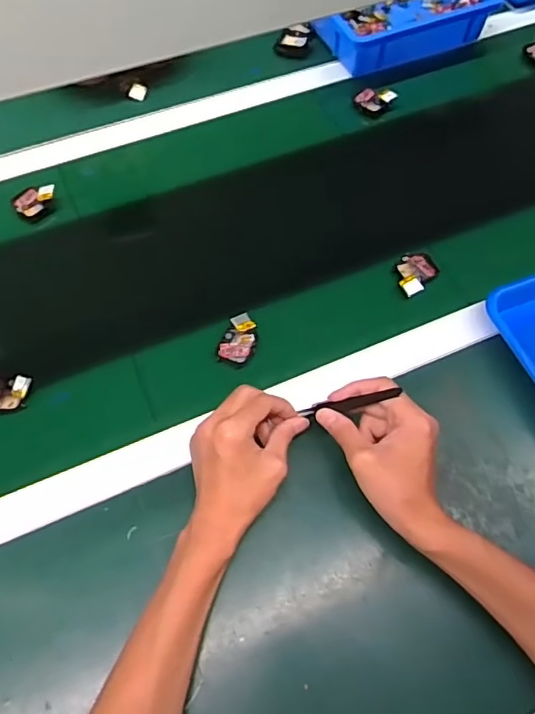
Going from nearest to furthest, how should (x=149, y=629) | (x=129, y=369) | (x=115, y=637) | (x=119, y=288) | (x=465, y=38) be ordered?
1. (x=149, y=629)
2. (x=115, y=637)
3. (x=129, y=369)
4. (x=465, y=38)
5. (x=119, y=288)

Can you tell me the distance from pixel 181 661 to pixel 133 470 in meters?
0.198

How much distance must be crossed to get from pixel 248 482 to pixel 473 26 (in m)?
0.736

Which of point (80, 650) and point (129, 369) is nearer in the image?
point (80, 650)

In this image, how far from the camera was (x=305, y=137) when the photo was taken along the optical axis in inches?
29.00

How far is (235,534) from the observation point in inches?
16.96

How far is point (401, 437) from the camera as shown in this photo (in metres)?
0.440

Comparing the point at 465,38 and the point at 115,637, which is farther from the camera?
the point at 465,38

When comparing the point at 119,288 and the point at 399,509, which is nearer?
the point at 399,509

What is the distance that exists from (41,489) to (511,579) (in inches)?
16.79

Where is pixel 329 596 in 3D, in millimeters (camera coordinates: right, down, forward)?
(52, 203, 453)

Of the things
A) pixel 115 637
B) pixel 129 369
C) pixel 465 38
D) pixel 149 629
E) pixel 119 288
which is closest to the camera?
pixel 149 629

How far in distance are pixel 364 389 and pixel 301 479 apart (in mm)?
105

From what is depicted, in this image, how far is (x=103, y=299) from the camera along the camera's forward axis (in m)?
0.939

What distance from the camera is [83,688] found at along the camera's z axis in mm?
421

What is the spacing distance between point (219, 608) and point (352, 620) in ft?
0.367

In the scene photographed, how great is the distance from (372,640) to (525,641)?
0.386 feet

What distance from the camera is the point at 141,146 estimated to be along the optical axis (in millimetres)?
727

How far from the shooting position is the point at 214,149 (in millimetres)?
748

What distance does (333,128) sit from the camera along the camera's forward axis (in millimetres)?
728

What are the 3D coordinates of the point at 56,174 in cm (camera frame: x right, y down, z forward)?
(-26.7, -23.1, 67.8)

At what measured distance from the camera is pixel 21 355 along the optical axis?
2.917 ft

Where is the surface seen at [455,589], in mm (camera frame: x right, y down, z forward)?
(158, 195, 450)
